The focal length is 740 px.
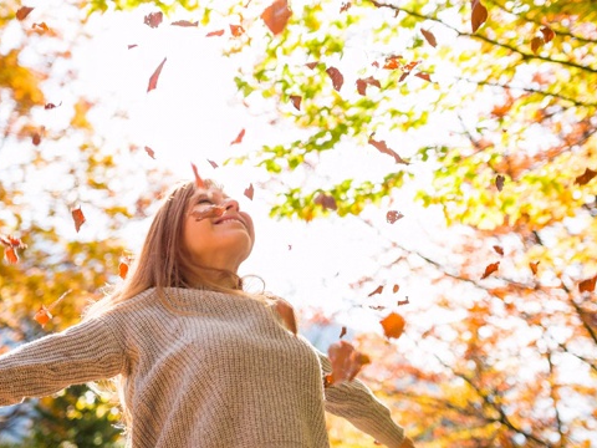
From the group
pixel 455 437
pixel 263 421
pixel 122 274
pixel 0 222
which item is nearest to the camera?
pixel 263 421

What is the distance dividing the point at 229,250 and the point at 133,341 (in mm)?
437

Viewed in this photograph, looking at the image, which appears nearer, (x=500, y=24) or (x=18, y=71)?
(x=500, y=24)

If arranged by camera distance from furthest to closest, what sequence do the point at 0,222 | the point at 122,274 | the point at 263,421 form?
the point at 0,222 → the point at 122,274 → the point at 263,421

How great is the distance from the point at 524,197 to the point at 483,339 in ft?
12.7

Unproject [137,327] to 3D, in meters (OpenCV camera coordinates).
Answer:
(-0.47, 0.30, 2.15)

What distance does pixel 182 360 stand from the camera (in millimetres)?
2038

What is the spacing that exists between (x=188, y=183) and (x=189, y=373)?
794 mm

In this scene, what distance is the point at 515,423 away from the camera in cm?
778

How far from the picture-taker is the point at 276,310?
2360mm

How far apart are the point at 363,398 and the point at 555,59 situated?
7.31ft

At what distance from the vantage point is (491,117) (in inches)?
178

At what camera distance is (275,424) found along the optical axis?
77.0 inches

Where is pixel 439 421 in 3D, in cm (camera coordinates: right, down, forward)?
(155, 217, 820)

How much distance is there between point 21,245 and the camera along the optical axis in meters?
6.54

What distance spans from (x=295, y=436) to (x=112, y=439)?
8347 millimetres

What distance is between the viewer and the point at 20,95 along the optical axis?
23.8 feet

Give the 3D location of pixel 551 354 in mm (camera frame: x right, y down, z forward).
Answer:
(2466, 1267, 7290)

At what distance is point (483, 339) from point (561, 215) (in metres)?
3.16

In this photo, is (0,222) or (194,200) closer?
(194,200)

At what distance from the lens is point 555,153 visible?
4559mm

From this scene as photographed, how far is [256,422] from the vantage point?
1.94m

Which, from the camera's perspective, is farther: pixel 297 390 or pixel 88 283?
pixel 88 283
